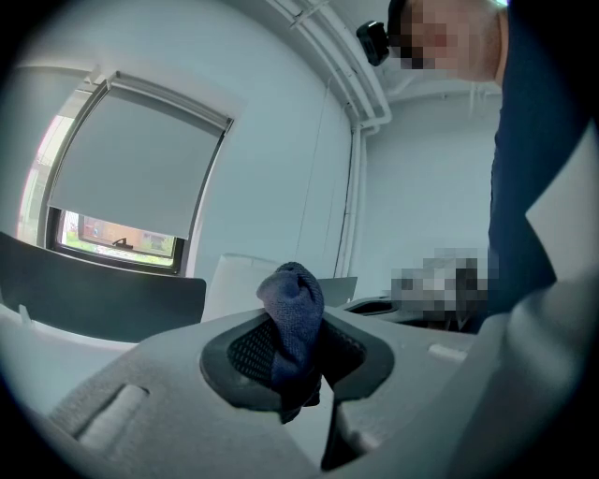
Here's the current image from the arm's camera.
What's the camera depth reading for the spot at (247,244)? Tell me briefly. 22.9 in or so.
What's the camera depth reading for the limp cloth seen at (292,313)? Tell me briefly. 3.1 in or so.
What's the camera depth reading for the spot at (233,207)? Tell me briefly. 20.5 in or so.
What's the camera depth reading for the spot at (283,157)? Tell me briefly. 27.2 in or so.
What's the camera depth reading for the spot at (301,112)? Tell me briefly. 30.1 in or so.
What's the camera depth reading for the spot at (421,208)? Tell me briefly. 40.2 in or so.
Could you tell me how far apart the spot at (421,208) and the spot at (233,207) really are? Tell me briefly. 57.2 in or so.
